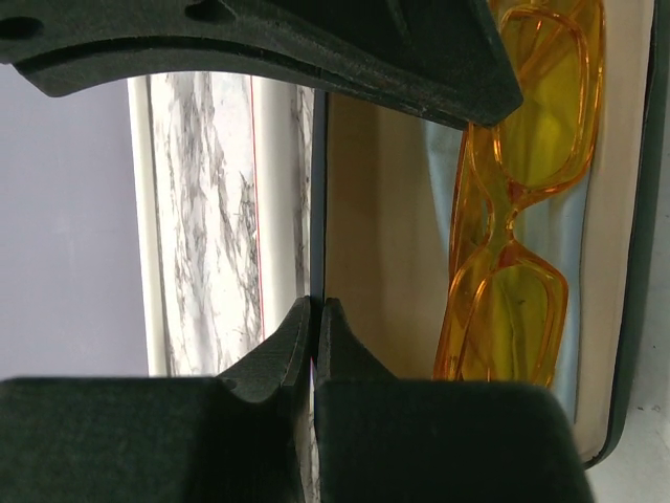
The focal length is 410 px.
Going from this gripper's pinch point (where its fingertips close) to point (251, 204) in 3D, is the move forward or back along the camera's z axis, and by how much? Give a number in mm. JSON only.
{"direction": "forward", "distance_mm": 191}

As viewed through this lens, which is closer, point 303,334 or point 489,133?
point 303,334

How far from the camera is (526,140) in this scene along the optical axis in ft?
0.43

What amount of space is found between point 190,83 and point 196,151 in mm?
73

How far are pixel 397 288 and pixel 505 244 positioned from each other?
40 mm

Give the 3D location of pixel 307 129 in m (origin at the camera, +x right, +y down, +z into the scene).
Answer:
(-0.021, -0.083, 0.269)

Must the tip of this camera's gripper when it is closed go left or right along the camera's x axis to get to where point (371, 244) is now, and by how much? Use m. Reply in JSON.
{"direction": "right", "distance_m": 0.018}

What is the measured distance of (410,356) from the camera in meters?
0.15

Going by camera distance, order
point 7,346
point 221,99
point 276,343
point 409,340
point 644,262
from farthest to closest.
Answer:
point 7,346 > point 221,99 > point 409,340 > point 644,262 > point 276,343

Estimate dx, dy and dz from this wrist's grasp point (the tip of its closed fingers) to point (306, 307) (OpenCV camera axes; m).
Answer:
(-0.004, -0.002, -0.016)

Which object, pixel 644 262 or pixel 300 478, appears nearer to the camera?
pixel 300 478

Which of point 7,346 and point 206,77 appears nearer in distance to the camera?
point 206,77

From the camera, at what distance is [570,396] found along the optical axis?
0.422 ft

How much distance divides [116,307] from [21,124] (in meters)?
0.26

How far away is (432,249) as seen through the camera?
0.486ft

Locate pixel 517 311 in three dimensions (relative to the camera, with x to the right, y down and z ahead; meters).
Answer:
(0.059, 0.018, 0.135)

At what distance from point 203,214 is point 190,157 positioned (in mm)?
70

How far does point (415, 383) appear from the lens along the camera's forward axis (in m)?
0.03

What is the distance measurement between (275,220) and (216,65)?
0.17 metres

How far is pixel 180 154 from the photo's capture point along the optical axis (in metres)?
0.48

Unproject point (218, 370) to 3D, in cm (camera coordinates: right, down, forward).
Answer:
(-13.0, 12.3, 44.2)

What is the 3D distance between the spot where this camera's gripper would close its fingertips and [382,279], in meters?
0.03

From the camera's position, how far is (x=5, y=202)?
19.77 inches

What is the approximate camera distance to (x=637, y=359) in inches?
5.12

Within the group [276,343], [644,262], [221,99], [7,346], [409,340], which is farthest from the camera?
[7,346]

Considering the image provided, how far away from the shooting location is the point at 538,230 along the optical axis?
13.0cm

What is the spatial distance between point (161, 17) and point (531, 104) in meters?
0.11
